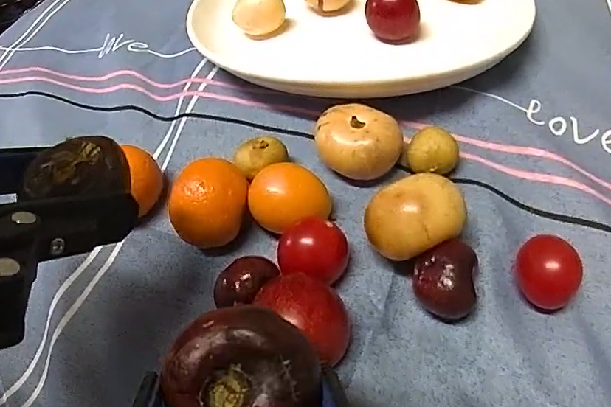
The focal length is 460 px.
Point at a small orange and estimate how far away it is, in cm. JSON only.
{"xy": [145, 168], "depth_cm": 24.4}
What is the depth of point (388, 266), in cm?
20.1
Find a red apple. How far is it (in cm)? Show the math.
Position in the image: (300, 298)
Endpoints: (273, 279), (348, 344)
Apparent size = sqrt((348 - 273)**2 + (344 - 279)**2) = 99 px
Physical size ~ 3.9 cm
Distance = focal length * physical size / apparent size = 460 * 3.9 / 99 = 18.1 cm
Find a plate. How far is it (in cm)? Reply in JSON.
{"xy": [321, 55], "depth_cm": 28.0}
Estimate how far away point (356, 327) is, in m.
0.192
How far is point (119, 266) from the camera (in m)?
0.247
